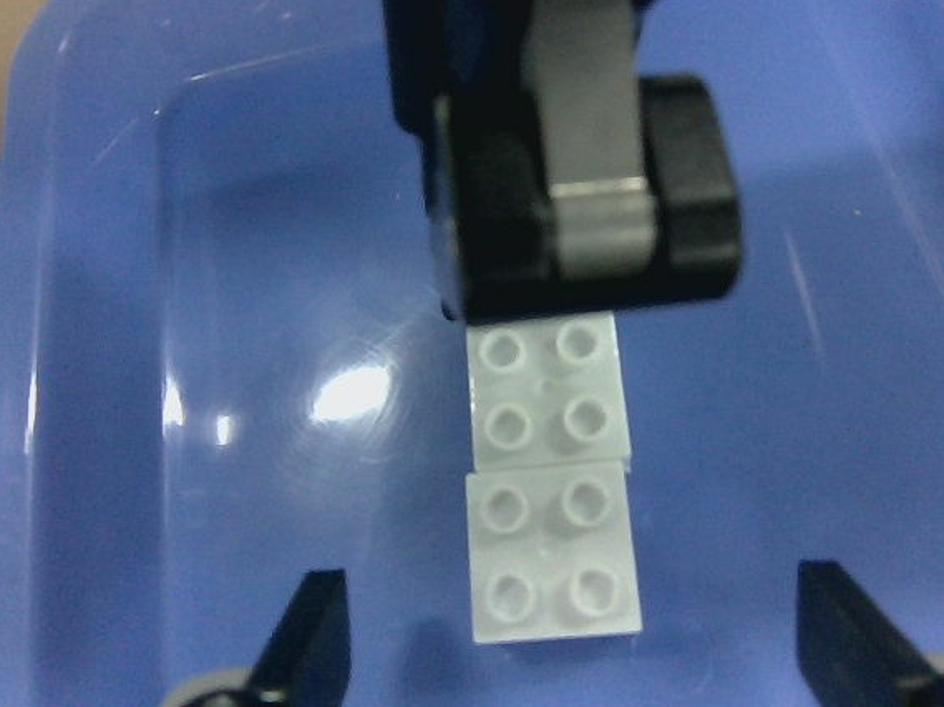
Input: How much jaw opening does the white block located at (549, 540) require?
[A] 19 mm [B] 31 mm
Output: [B]
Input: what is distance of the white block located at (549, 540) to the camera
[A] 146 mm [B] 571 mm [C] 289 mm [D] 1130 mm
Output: [A]
